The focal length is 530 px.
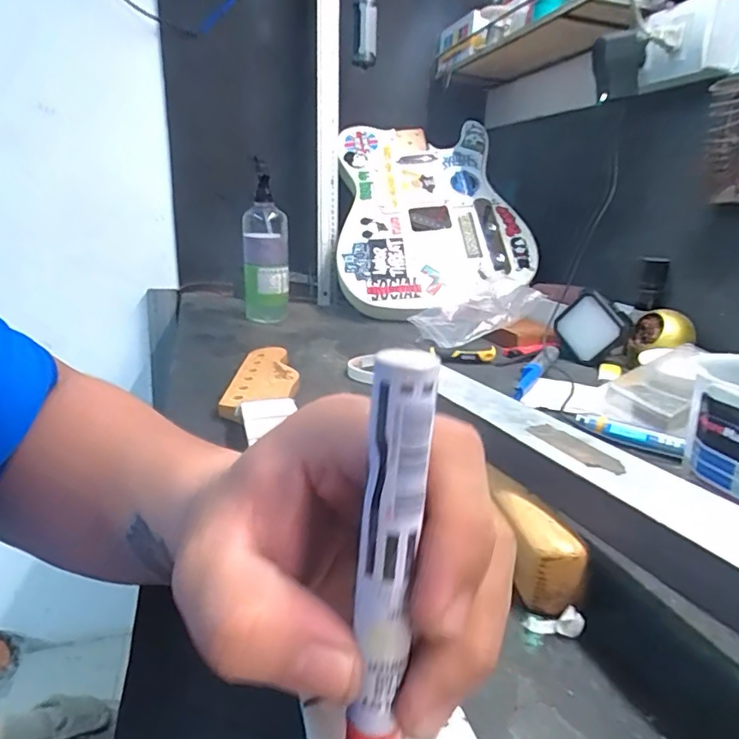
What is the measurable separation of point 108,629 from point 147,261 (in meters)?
0.782

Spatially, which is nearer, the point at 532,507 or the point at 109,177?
the point at 532,507

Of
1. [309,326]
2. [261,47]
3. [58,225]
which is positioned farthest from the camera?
[261,47]

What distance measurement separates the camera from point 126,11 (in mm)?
824

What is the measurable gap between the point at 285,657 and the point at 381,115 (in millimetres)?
1152

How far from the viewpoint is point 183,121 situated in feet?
3.184

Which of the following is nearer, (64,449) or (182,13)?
(64,449)

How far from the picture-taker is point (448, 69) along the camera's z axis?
0.983 meters

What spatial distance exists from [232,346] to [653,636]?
58.7cm

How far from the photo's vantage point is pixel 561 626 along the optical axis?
0.249m

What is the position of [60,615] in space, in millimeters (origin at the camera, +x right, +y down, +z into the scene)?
(-652, 520, 1115)

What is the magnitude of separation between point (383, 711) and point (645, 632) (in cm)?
18.1

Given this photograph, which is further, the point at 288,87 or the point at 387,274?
the point at 288,87

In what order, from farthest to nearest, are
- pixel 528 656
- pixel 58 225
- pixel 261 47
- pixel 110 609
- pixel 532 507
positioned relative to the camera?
pixel 110 609 → pixel 261 47 → pixel 58 225 → pixel 532 507 → pixel 528 656

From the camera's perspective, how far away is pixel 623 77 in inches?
26.94

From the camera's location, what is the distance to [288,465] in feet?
0.516

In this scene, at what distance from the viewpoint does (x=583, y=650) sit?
0.243 metres

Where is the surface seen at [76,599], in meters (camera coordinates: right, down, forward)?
(-0.617, 0.485, 1.114)

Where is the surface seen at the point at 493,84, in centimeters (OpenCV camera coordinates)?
(22.8, -52.6, 97.5)

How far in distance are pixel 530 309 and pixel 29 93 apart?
0.836 metres

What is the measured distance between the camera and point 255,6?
3.237 ft

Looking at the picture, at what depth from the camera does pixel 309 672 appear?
0.419 ft

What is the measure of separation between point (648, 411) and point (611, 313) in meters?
0.192
